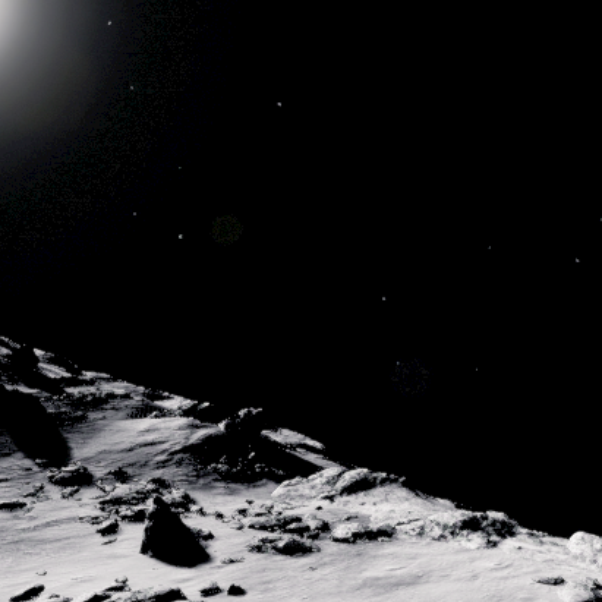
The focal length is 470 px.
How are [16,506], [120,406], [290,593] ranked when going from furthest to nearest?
[120,406] > [16,506] > [290,593]

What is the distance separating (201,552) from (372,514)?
1059 centimetres

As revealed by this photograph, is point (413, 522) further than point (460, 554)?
Yes

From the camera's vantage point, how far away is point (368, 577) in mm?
17456

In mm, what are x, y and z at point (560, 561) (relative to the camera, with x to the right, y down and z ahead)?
(10671, 10875, 19240)

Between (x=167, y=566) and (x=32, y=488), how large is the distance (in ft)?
55.3

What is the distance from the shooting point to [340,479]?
34.8 m

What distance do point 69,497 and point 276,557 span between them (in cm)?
1719

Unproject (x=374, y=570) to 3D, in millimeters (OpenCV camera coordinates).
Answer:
(2866, 10644, 18314)

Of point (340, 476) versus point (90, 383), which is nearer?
point (340, 476)

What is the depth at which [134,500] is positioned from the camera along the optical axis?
1152 inches

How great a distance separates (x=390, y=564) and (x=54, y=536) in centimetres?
1726

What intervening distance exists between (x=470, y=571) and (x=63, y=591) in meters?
15.1

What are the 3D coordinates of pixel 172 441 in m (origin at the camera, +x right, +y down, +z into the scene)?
(-11.16, 12.54, 40.94)

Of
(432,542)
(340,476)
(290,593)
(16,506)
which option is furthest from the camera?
(340,476)

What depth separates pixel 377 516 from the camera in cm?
2670

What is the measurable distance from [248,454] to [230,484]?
6.27 metres

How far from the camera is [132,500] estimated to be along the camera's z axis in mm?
29238

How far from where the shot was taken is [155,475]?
114ft

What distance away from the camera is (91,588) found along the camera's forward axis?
17596 mm

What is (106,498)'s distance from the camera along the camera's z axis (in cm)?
2911

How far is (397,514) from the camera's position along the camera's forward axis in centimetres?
2667
